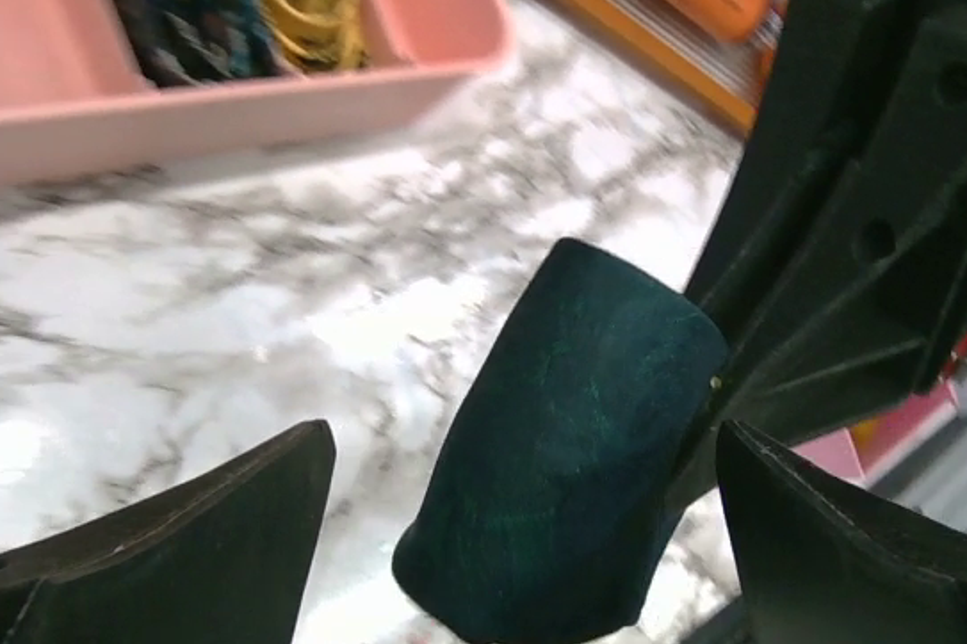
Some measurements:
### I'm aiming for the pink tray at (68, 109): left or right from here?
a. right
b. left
b. left

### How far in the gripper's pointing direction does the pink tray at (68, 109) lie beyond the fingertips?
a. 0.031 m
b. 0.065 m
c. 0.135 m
c. 0.135 m

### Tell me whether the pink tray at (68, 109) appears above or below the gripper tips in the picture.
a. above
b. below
a. above

